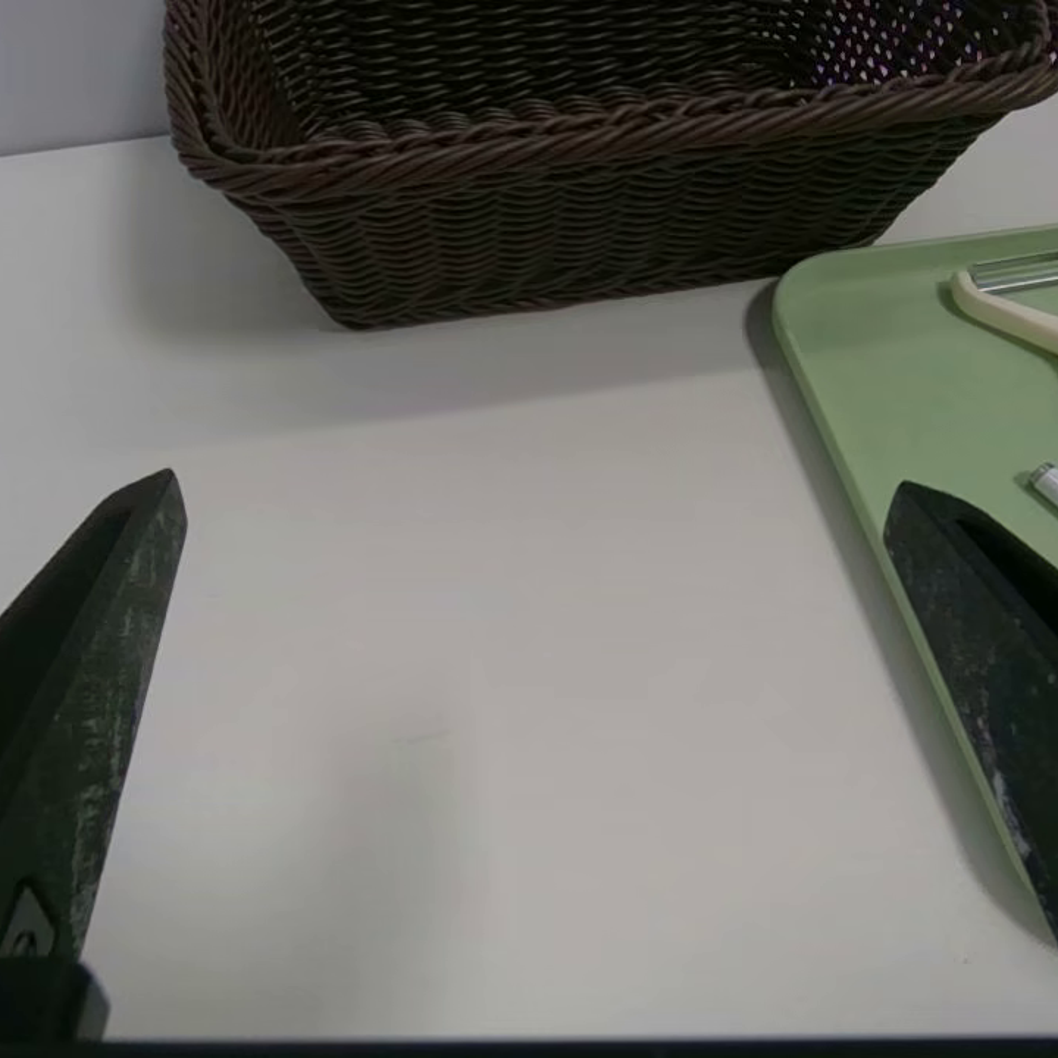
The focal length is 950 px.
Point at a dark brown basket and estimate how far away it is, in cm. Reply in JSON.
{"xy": [495, 156], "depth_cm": 28.3}
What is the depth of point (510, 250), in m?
0.348
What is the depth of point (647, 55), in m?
0.450
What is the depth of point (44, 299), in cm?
41.0
